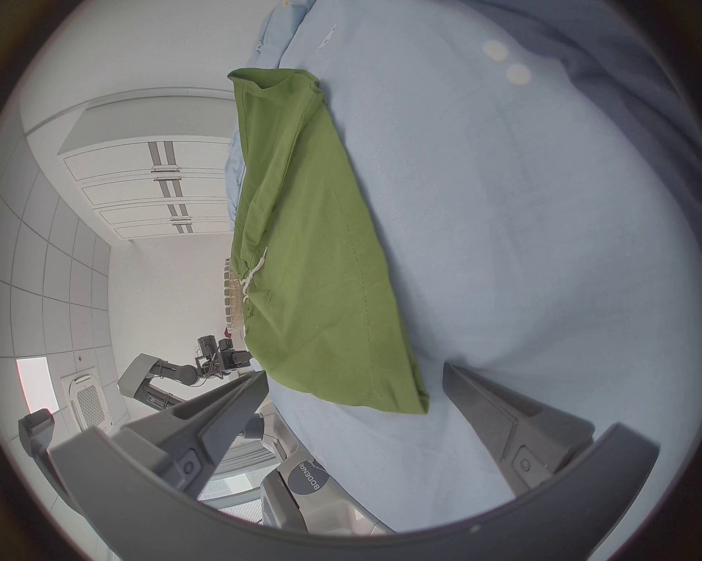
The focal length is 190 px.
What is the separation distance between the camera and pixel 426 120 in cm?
6.7

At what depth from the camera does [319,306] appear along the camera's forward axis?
149 mm

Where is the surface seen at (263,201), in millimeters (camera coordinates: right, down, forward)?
(-110, -100, 215)

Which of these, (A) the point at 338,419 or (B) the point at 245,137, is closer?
(A) the point at 338,419

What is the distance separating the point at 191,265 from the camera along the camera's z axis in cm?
252.0

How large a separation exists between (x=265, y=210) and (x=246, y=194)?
0.114m

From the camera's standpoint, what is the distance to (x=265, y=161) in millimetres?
262

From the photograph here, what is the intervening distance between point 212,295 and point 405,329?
11.674ft

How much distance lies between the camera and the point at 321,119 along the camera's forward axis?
0.127 m

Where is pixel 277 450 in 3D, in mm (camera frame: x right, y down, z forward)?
(-190, 444, 374)

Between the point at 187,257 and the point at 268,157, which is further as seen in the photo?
the point at 187,257

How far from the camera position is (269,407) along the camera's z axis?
48.6 centimetres

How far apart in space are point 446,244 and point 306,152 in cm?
15.1

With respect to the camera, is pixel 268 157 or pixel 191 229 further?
pixel 191 229

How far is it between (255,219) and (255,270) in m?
0.111

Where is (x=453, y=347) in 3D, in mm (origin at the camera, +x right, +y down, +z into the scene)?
(43, 27, 69)

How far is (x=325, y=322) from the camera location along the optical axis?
0.465 feet

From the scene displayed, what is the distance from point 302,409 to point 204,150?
1637mm

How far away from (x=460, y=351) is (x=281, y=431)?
539 mm

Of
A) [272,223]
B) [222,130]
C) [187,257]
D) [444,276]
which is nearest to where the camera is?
[444,276]

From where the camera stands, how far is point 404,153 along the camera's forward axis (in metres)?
0.080

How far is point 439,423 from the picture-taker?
0.074 meters

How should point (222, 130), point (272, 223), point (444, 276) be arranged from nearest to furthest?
point (444, 276)
point (272, 223)
point (222, 130)
